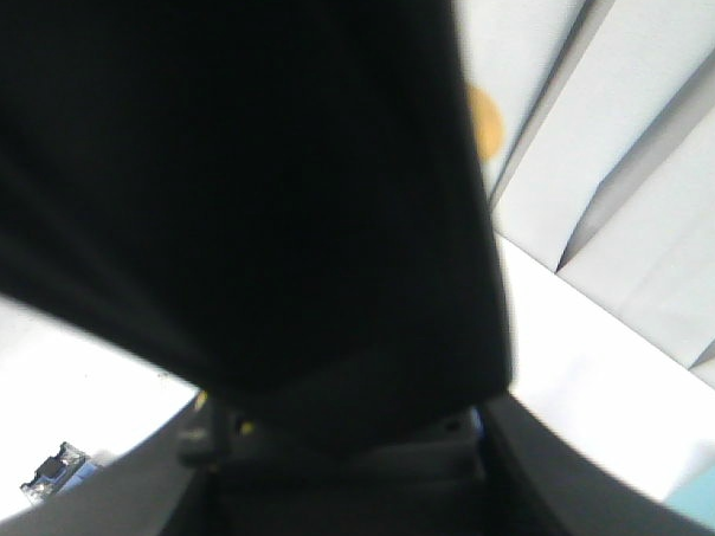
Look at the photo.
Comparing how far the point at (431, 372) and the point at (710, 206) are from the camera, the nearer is the point at (431, 372).
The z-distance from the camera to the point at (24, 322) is 386 mm.
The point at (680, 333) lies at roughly 464 mm from the camera.
